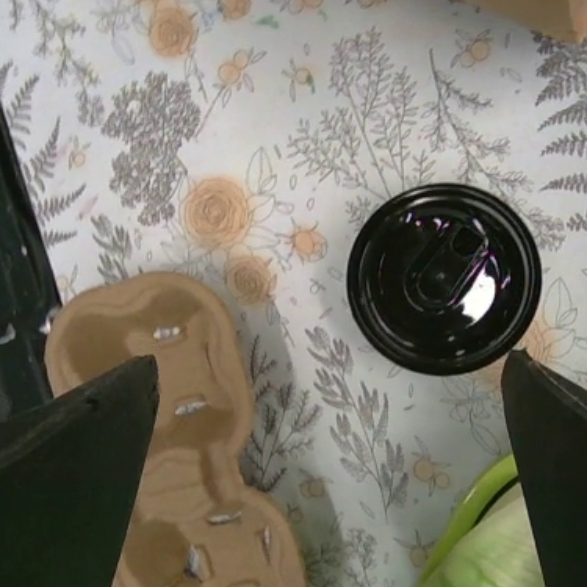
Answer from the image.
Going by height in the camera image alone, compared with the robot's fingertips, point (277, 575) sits lower.
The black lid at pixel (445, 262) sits 0.16 metres from the gripper's fingertips.
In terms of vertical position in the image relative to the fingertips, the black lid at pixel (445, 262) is further up.
